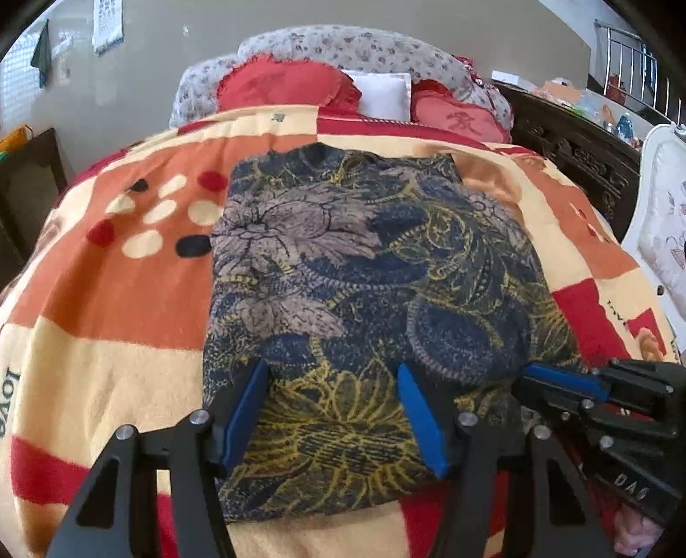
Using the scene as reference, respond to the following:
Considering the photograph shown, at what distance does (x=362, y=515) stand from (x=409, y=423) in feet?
0.163

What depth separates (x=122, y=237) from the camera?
175 mm

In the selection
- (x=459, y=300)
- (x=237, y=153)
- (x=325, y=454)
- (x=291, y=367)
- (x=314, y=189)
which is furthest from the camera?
(x=237, y=153)

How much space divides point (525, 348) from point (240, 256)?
6.86 inches

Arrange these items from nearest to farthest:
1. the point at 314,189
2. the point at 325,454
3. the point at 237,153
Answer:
1. the point at 325,454
2. the point at 314,189
3. the point at 237,153

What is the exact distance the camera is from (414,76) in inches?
29.62

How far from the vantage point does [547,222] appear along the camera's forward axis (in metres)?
0.253

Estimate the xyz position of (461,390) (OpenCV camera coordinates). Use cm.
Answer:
(5.7, 5.2, 11.1)

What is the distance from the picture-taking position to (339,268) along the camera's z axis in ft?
0.473

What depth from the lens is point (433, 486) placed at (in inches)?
3.65

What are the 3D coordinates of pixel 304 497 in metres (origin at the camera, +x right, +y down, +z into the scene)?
(-0.013, 0.079, 0.074)

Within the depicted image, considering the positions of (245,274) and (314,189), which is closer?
(245,274)

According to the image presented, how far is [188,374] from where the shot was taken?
0.395ft

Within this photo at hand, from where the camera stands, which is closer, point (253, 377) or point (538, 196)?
point (253, 377)

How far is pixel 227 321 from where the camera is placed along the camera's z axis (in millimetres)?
122

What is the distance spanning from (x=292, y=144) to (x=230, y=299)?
0.703 ft

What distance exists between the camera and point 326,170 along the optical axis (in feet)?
0.771

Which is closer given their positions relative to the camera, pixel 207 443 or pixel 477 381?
pixel 207 443

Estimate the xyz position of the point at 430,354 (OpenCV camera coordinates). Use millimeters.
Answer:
(41, 34, 117)

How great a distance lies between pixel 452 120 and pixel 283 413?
3.177 feet

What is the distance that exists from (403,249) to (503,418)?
11.3 centimetres

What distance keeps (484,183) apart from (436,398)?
0.263 meters

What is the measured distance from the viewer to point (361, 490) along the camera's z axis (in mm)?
77
